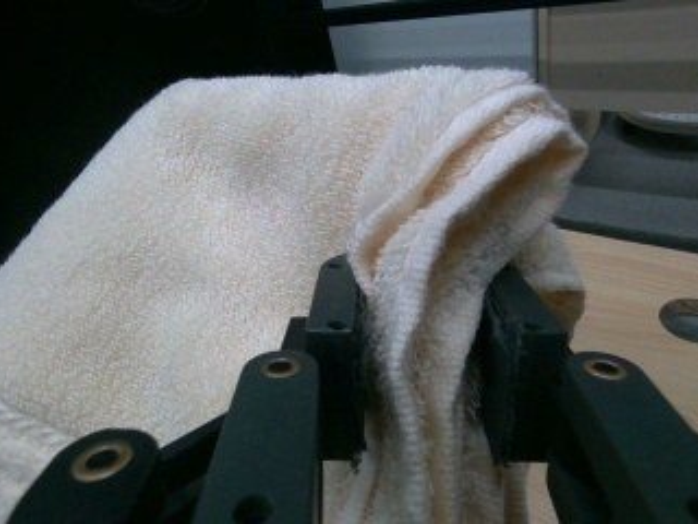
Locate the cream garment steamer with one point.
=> I don't see any cream garment steamer in this image.
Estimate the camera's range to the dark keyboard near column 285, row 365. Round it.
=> I don't see any dark keyboard in this image.
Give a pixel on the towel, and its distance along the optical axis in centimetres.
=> column 238, row 252, 11 cm
